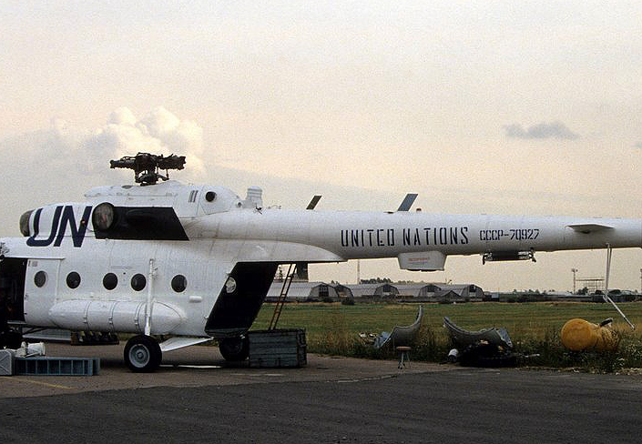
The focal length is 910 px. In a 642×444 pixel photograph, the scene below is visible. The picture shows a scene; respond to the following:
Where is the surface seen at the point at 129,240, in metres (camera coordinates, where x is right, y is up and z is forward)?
(-4.60, -0.45, 22.00)

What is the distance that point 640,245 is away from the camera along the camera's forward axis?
1891 centimetres

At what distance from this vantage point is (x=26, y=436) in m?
11.1

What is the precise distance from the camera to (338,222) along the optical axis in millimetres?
20566

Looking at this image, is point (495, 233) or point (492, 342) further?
point (492, 342)

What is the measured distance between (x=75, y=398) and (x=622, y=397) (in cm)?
922

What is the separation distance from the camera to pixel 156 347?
2065 cm

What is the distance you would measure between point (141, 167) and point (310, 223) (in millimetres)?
4747

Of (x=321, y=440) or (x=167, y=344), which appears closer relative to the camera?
(x=321, y=440)

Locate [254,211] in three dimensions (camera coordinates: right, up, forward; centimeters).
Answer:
(-157, 24, 2150)

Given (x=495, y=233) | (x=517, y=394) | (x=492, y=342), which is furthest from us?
(x=492, y=342)

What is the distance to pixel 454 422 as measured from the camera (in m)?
12.3

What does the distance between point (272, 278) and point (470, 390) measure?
7.08 metres

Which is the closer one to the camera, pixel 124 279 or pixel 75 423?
pixel 75 423

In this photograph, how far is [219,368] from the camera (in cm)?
2184

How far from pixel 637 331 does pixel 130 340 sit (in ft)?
49.8

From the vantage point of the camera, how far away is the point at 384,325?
4943cm

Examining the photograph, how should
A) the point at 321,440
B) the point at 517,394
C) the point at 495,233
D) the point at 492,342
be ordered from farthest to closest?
1. the point at 492,342
2. the point at 495,233
3. the point at 517,394
4. the point at 321,440

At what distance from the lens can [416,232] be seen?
788 inches

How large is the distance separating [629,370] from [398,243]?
6155mm

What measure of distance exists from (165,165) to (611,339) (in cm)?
1185

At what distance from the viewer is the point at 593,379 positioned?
742 inches

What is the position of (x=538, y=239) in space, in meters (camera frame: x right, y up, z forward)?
(4.64, -0.38, 19.31)
